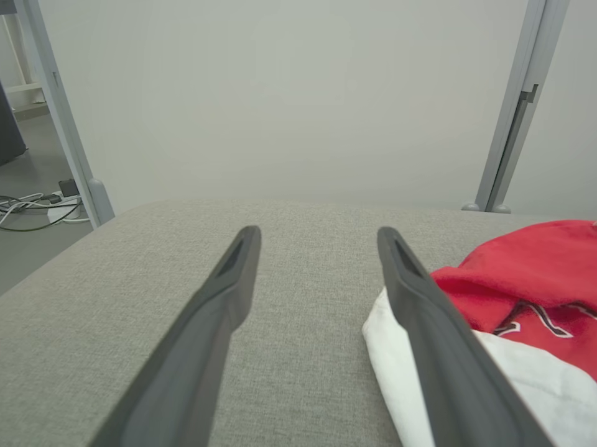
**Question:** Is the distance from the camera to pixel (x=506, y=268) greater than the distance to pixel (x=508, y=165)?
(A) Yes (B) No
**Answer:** (B)

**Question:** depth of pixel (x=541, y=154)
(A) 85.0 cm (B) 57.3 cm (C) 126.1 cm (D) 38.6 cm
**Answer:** (B)

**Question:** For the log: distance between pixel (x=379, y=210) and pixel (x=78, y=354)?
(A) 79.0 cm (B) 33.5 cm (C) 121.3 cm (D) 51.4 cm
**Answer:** (B)

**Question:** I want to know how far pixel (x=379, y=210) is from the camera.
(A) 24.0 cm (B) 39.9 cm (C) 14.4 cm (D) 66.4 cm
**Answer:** (B)

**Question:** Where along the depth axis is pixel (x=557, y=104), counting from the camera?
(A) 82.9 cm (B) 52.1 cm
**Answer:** (B)

